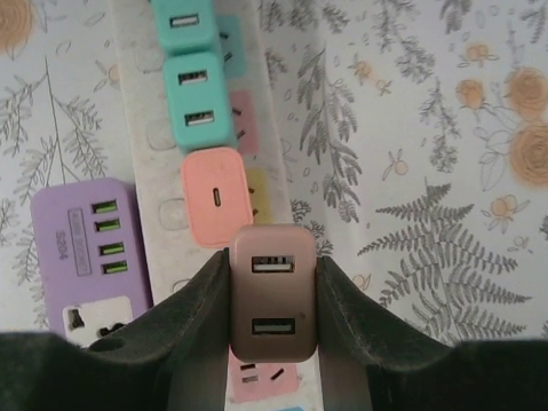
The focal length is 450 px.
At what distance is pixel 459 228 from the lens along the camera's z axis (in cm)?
27.4

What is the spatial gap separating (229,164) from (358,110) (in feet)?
0.374

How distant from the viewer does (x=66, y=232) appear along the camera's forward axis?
22.8 cm

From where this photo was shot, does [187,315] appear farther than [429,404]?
Yes

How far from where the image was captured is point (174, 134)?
0.189m

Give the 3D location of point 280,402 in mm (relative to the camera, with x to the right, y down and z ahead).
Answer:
(4, 101, 231)

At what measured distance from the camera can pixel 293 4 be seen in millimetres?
275

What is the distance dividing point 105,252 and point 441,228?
19.3 cm

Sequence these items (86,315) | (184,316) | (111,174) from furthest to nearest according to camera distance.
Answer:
(111,174) → (86,315) → (184,316)

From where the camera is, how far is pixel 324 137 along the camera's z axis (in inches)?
10.68

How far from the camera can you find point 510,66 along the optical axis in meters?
0.282

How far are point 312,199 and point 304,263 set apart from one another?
0.140 metres

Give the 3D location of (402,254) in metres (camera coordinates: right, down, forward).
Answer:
(0.077, 0.030, 0.271)

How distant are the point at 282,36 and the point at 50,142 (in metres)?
0.150

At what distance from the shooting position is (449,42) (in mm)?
280

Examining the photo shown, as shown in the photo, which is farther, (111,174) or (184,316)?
(111,174)

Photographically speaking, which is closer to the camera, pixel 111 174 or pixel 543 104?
pixel 111 174

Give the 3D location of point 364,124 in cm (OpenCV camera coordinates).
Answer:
(5.5, -5.0, 27.4)

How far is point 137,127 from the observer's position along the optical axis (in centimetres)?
23.4

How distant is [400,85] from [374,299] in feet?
0.433

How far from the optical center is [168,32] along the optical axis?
19.1 cm

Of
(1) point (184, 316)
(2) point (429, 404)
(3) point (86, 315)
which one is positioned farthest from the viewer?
(3) point (86, 315)
